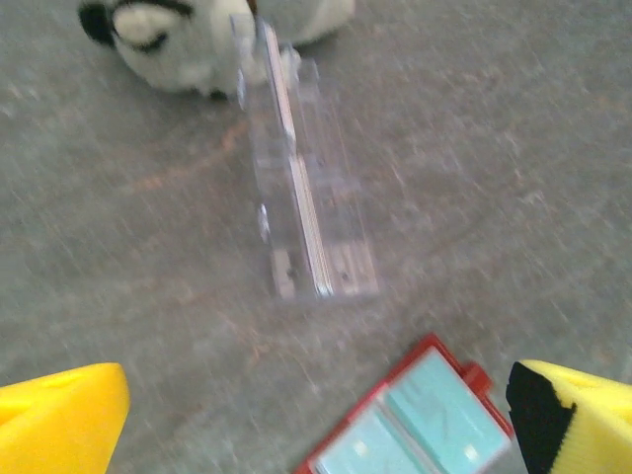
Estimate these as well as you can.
Need to know if the credit cards located at (296,178) is further from the camera than the card holder located at (420,423). Yes or no? -> no
